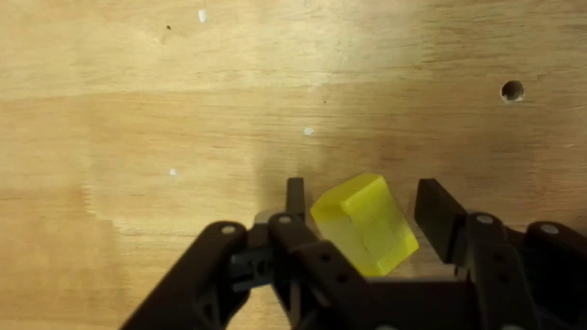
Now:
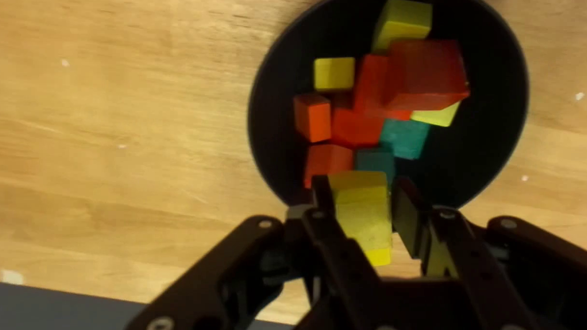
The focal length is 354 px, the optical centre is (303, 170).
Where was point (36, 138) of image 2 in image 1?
out of view
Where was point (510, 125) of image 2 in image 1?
out of view
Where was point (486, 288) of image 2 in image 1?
on the gripper
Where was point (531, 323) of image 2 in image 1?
on the gripper
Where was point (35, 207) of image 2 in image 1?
out of view
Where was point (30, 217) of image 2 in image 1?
out of view
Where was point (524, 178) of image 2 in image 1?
out of view
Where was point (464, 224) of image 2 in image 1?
on the gripper
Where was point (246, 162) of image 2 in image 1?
out of view
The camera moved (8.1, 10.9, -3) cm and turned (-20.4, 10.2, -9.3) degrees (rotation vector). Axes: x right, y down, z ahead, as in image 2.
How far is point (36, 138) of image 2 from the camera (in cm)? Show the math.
In image 1: out of view, so can't triangulate
Depth by eye ≈ 30.9 cm
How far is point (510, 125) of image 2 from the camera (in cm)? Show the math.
In image 1: out of view, so can't triangulate
Depth by eye ≈ 22.4 cm
